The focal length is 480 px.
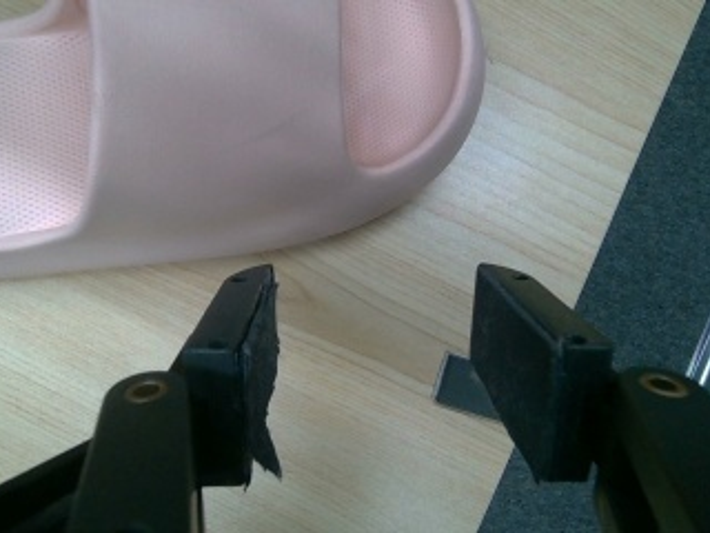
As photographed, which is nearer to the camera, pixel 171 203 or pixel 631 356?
pixel 171 203

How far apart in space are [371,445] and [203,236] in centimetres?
10.4

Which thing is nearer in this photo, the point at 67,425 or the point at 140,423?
the point at 140,423

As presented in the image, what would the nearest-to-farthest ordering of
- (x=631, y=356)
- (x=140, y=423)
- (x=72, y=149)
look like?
(x=140, y=423), (x=72, y=149), (x=631, y=356)

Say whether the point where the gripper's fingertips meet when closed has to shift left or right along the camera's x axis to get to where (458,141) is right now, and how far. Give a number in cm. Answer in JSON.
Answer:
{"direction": "right", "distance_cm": 3.3}

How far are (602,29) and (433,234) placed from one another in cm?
12.2

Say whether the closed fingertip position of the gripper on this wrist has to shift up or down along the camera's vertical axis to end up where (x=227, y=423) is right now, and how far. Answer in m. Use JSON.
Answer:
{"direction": "down", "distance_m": 0.018}

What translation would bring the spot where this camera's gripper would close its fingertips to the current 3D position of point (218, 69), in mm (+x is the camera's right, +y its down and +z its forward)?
(-42, -60, 17)

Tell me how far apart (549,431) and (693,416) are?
0.019 metres

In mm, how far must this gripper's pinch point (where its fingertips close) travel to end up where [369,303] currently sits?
85

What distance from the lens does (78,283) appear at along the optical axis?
186 millimetres

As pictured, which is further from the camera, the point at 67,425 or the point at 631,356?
the point at 631,356

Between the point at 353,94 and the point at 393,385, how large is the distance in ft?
0.378

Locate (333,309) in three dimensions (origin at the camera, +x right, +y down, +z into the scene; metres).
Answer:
(-0.009, 0.018, 0.196)

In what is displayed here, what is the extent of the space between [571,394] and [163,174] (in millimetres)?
116

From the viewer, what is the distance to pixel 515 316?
86 millimetres

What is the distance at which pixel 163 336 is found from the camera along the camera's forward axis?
188mm

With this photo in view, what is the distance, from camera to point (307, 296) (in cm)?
19.5

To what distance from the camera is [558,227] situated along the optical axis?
8.21 inches

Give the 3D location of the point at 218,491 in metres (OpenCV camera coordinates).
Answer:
(-0.053, 0.088, 0.186)

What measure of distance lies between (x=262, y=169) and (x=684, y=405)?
118mm

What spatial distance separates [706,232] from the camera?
3.015 feet

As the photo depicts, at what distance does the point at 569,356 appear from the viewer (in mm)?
72

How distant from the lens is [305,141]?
0.147 metres

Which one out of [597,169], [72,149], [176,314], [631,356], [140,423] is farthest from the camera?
[631,356]

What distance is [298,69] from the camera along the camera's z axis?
141 mm

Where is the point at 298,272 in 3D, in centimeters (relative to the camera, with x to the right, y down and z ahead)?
(-2.3, 0.2, 19.6)
